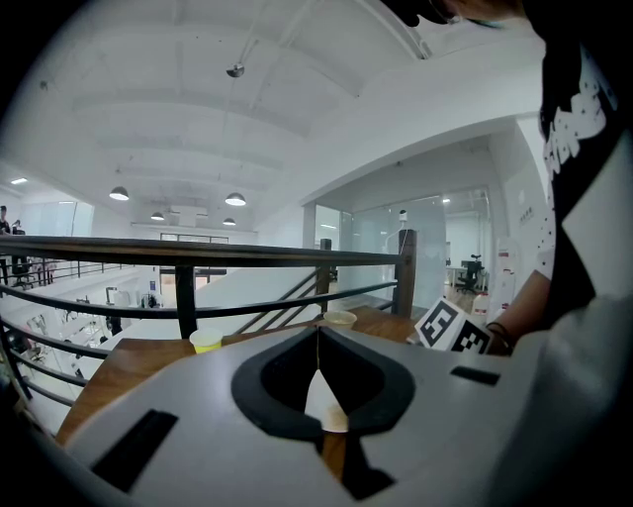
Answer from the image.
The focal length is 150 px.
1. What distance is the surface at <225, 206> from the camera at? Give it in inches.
189.9
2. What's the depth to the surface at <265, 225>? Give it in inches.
198.0
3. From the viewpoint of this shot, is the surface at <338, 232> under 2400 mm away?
Nope.
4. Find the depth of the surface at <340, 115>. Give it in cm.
204.0
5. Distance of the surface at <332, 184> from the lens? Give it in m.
2.406
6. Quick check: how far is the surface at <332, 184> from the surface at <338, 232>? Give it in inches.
84.1
